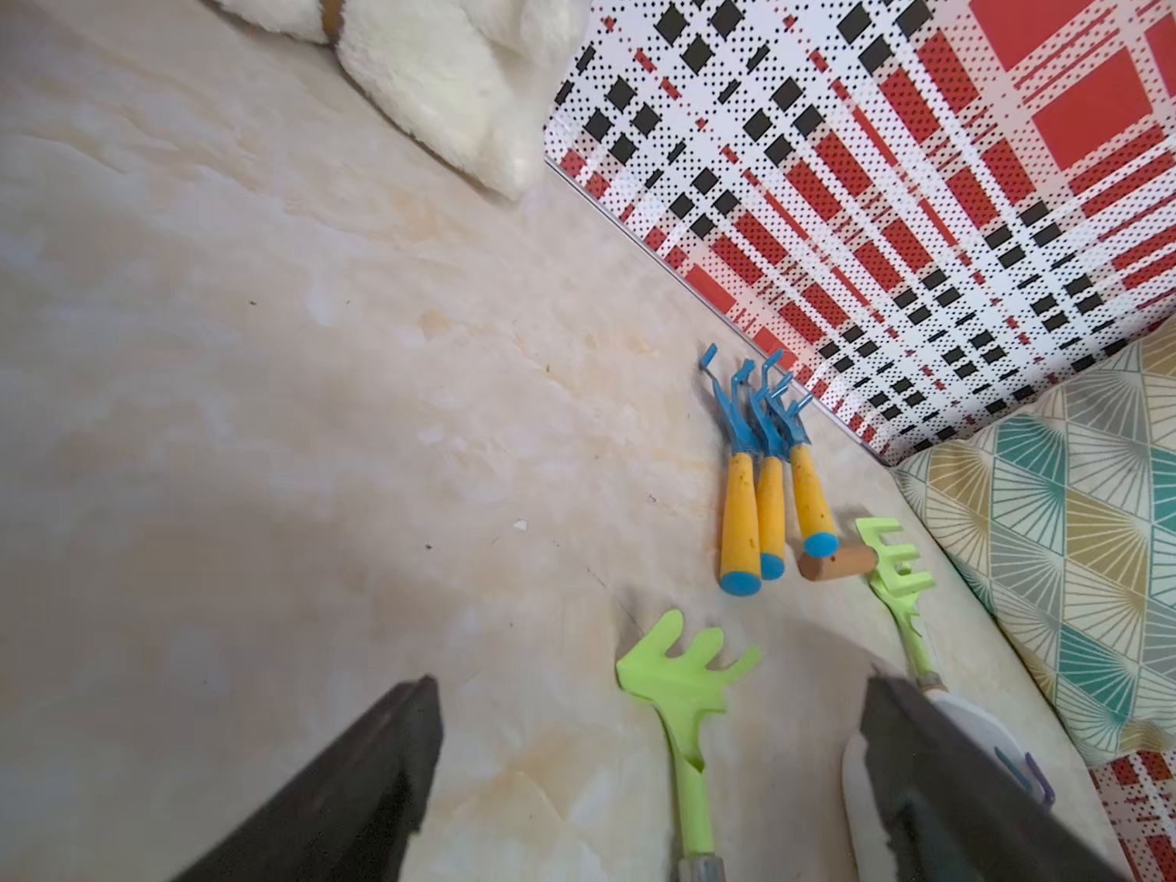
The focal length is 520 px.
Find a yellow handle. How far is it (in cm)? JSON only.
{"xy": [741, 515], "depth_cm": 35.1}
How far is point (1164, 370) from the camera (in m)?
0.54
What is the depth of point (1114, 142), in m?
0.47
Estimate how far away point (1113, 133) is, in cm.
46.3
